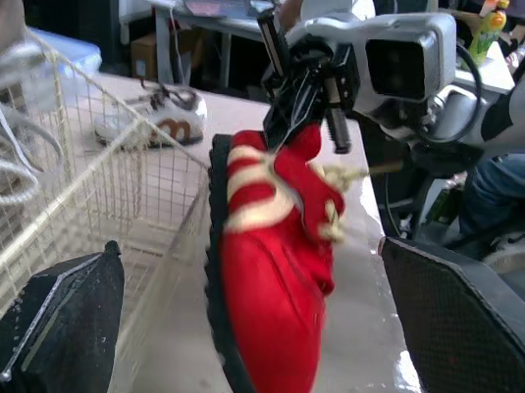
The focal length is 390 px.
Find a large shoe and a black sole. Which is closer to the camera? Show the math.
Large shoe: pixel (275, 230), depth ≈ 18.0 cm
Black sole: pixel (236, 372), depth ≈ 15.3 cm
Compare the depths: 15.3 < 18.0
Answer: black sole
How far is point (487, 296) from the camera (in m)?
0.066
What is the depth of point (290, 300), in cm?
15.8
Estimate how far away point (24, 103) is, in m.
0.263
